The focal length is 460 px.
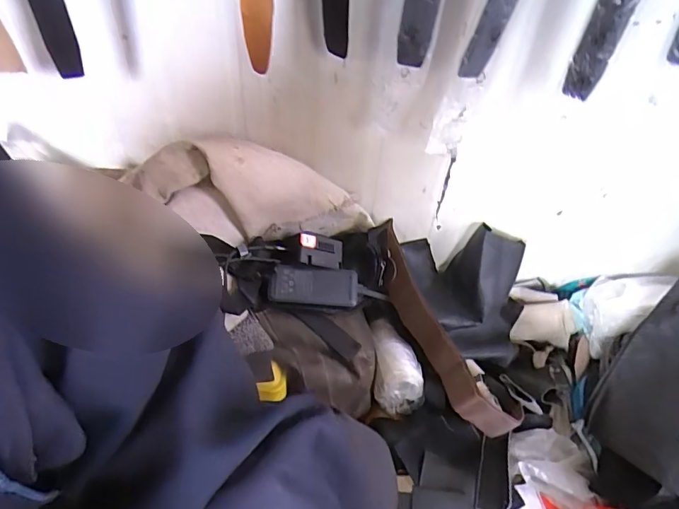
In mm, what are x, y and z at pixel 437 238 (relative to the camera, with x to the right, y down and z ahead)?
(168, -27, 787)

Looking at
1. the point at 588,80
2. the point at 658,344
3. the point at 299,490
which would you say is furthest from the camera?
the point at 658,344

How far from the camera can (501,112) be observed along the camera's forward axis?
538 millimetres

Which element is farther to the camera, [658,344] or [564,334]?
[564,334]

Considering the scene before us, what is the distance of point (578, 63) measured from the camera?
46.1cm

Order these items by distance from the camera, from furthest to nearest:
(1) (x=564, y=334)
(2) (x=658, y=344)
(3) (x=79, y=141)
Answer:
(1) (x=564, y=334) → (3) (x=79, y=141) → (2) (x=658, y=344)

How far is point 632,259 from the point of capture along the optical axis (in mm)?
733

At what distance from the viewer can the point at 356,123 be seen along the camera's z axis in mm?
654

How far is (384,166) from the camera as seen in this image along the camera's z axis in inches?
26.34

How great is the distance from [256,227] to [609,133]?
48.1cm

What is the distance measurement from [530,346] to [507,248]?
19.7 centimetres

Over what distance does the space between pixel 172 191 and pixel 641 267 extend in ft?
2.40

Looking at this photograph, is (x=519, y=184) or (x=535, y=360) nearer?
(x=519, y=184)

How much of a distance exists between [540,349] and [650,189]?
0.31m

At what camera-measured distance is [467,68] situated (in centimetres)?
50.1

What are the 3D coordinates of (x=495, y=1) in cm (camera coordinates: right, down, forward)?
(14.5, -23.5, 42.4)

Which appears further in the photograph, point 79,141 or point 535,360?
point 535,360

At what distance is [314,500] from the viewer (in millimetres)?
252

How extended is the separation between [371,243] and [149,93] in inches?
15.10

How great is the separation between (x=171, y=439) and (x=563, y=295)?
0.69 meters

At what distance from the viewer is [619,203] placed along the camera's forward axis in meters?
0.66

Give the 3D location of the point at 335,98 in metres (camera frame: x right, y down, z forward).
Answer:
(-0.006, -0.223, 0.655)

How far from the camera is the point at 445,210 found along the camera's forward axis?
2.417 feet
